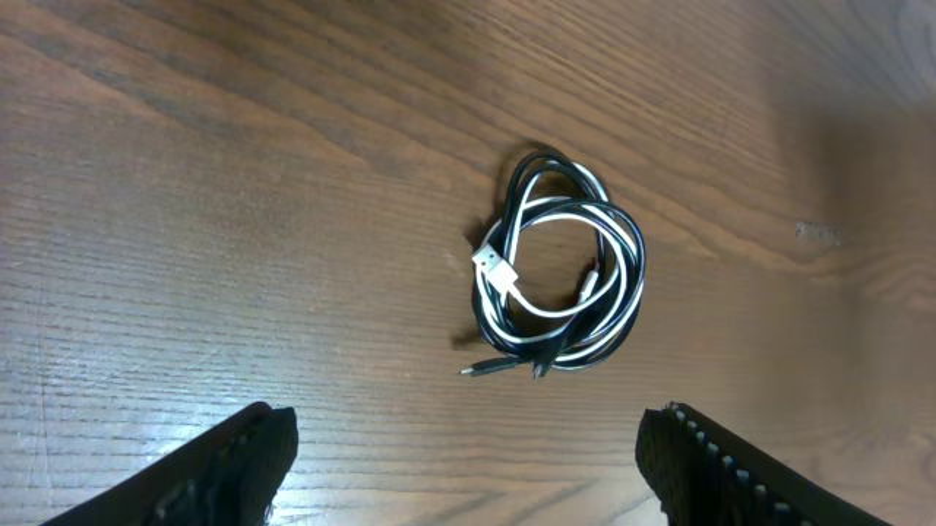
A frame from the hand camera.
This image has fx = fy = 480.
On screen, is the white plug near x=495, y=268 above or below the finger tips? above
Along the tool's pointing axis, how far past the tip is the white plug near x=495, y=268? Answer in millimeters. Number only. 155
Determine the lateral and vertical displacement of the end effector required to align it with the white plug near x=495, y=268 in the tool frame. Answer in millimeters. 13 to the right / 41 down
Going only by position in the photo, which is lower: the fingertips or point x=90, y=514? point x=90, y=514
